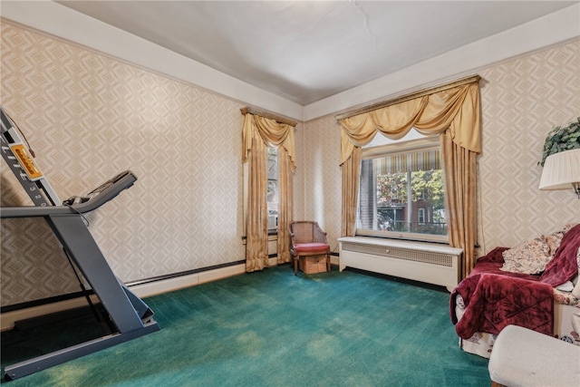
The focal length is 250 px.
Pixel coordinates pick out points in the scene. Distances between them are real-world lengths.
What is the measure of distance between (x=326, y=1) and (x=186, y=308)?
3467 mm

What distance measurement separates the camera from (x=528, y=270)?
2289 millimetres

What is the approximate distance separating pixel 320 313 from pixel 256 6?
3.17 m

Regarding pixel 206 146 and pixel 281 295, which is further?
pixel 206 146

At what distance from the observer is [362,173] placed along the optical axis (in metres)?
4.53

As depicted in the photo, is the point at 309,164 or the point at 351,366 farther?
the point at 309,164

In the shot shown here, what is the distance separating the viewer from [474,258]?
314 cm

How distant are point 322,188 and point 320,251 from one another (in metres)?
1.31

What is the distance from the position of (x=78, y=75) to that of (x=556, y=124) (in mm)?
5110

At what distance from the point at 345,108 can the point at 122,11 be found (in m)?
3.33

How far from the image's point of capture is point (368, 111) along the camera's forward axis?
414 cm

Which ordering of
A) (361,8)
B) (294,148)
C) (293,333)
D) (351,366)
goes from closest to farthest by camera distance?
(351,366) < (293,333) < (361,8) < (294,148)

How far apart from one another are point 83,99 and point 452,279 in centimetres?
470

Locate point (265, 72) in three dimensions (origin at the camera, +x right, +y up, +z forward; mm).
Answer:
(-364, 1841, 3846)

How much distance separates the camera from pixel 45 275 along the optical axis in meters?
2.48

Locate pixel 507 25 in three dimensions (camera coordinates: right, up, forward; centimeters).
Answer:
(245, 190, 287)

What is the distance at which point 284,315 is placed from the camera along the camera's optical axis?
8.27 feet

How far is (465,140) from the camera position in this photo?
126 inches

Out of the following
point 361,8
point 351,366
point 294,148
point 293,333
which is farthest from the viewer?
point 294,148

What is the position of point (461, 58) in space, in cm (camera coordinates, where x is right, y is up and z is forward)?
(221, 174, 326)

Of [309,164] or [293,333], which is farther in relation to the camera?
[309,164]

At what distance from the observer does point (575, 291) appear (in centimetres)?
162

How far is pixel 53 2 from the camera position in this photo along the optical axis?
253cm
